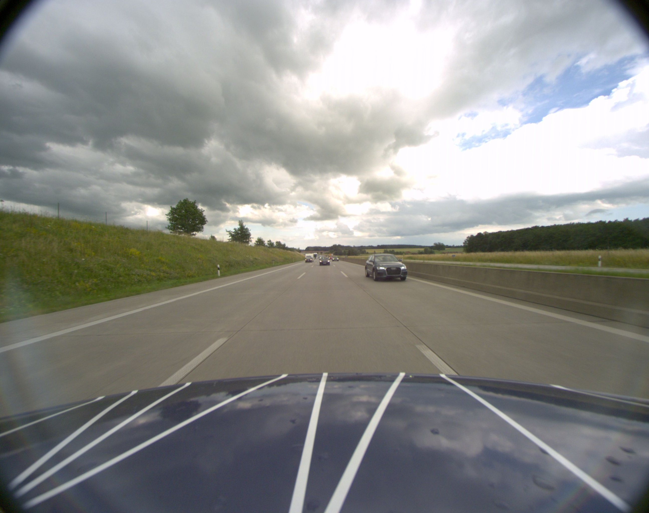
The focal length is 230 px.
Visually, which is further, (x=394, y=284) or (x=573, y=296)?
(x=394, y=284)

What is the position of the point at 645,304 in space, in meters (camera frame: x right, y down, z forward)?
(6.01, 0.85, 4.28)

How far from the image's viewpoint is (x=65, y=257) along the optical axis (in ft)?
44.8

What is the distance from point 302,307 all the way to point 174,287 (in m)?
10.1

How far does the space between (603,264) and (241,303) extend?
33.9 m

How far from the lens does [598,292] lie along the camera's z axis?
5071 mm

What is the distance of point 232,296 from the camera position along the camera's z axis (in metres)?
9.92

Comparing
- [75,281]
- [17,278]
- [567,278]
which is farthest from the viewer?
[75,281]

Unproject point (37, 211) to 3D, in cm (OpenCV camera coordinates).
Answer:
(-2142, -354, 1693)

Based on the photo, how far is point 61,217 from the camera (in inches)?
723

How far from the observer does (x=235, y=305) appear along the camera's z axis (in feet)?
26.5

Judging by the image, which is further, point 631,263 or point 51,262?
point 631,263

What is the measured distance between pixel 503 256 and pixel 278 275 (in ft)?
121

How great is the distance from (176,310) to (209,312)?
1421 mm

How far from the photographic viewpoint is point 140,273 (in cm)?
1573

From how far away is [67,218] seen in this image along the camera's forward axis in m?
18.6

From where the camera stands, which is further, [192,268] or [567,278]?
[192,268]

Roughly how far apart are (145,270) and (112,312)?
11590 mm

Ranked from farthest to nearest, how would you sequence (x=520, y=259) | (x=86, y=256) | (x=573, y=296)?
1. (x=520, y=259)
2. (x=86, y=256)
3. (x=573, y=296)

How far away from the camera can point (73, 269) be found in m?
12.6

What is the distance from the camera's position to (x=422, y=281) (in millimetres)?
13099

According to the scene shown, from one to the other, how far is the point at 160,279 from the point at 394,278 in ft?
55.2

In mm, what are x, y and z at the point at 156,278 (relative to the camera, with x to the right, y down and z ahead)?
(-12439, 1415, 16770)
